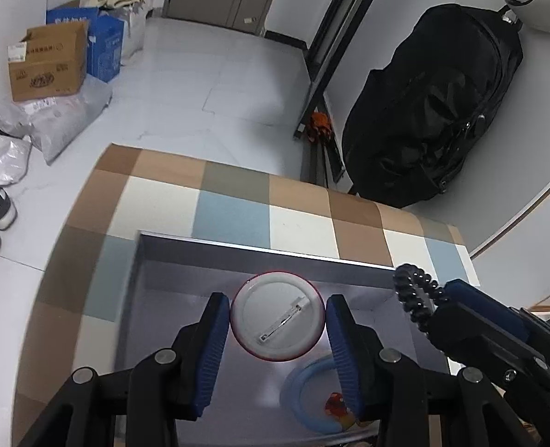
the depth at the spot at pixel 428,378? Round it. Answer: Approx. 7 cm.
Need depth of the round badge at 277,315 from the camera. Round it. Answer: Approx. 11 cm.
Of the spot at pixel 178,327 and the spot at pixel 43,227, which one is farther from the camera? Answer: The spot at pixel 43,227.
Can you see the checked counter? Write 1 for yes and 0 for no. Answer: 1
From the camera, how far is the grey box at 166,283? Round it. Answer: Approx. 16 cm.
